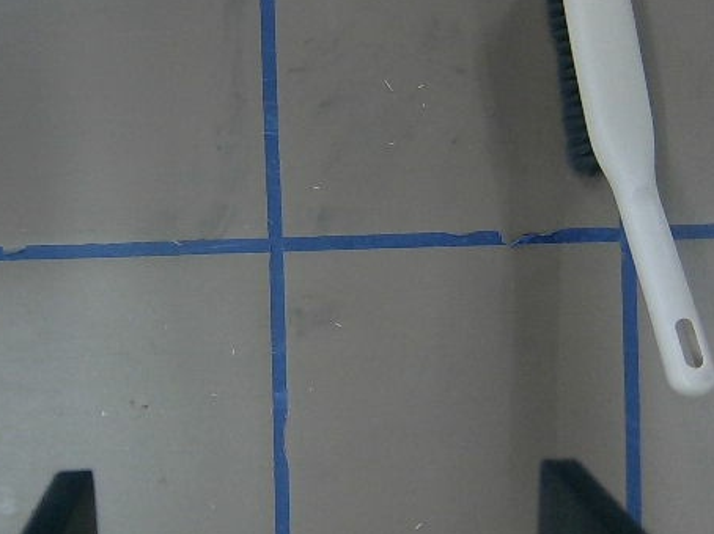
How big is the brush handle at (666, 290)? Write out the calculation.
Actual size ≈ 12.0 cm
Opposite edges: (638, 189), (696, 394)
Size in the image = √((696 − 638)² + (394 − 189)²) = 213 px
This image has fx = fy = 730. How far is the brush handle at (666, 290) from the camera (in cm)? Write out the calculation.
Distance from the camera = focal length × actual size / size in the image = 730 × 12.0 / 213 = 41.1 cm
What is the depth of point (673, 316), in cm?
41.0
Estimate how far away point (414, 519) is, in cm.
49.5
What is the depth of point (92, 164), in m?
0.503
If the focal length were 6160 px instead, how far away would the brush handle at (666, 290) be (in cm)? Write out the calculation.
Distance from the camera = focal length × actual size / size in the image = 6160 × 12.0 / 213 = 347.0 cm
